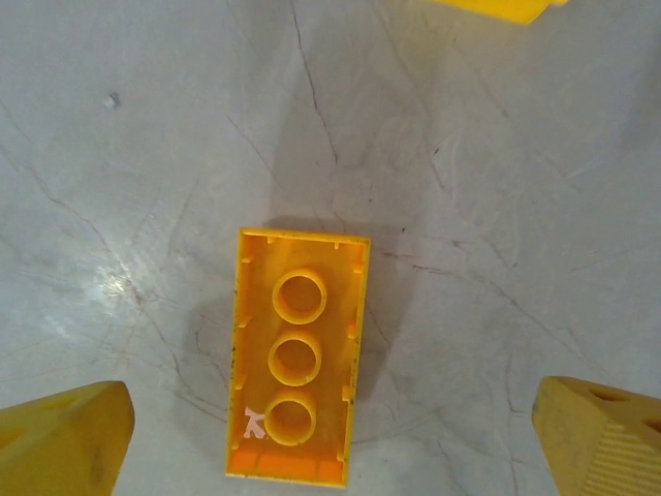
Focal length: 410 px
How far into the scene is the upside-down yellow brick, counting from the camera, in centimeters? Just the number. It may not be in the frame, in which case answer "can't see it". 10
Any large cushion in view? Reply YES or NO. NO
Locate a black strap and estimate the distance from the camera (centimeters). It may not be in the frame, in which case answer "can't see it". can't see it
